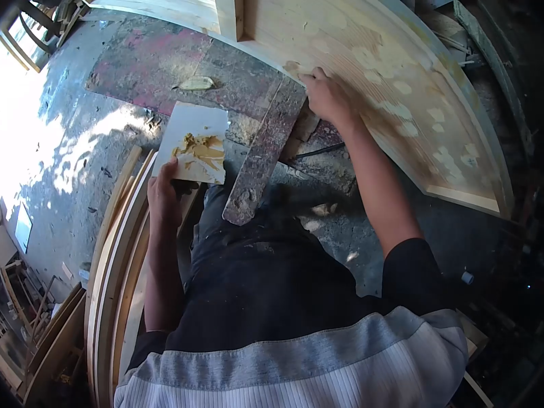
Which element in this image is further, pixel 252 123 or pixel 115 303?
pixel 115 303

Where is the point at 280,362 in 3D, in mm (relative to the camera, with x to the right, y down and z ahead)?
(8, 144, 150)

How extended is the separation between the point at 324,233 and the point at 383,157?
1283mm

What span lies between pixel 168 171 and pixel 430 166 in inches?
26.96

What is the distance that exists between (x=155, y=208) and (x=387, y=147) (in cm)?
65.8

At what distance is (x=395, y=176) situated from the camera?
33.1 cm

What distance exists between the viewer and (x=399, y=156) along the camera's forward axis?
591 mm

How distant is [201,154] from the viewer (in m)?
0.365

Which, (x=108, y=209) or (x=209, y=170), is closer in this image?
(x=209, y=170)

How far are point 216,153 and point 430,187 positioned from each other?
0.699m

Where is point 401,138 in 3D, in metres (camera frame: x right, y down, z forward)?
(0.378, -0.192, 0.505)

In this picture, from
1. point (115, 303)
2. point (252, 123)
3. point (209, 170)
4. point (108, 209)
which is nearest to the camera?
point (209, 170)

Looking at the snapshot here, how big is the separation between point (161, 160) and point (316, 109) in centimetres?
32.2

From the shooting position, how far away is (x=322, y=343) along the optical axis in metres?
0.164

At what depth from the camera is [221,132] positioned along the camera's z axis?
39.1cm

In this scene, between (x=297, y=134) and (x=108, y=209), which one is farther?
(x=108, y=209)

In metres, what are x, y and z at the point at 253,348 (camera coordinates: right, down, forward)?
(-0.018, 0.137, 0.163)

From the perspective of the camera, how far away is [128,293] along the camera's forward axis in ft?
2.710

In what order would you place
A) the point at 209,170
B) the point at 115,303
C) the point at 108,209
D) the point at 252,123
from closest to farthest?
the point at 209,170, the point at 252,123, the point at 115,303, the point at 108,209

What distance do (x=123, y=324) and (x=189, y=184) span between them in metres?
1.013

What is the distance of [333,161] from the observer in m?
0.634

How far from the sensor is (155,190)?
30.4cm

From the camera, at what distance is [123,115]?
3.358 ft
